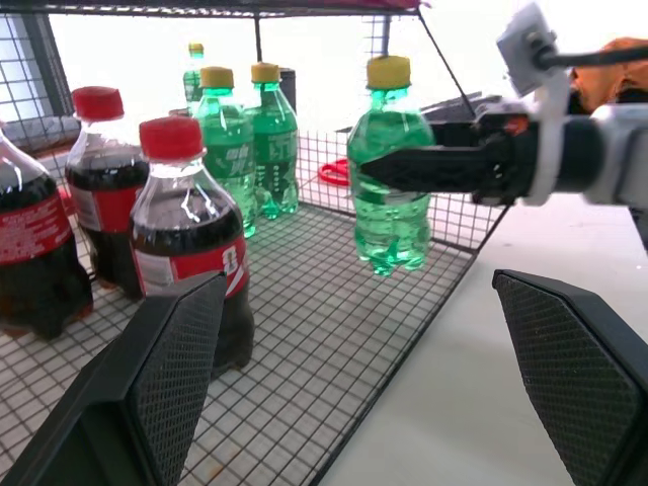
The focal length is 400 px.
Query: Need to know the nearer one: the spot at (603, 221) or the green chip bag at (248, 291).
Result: No green chip bag visible.
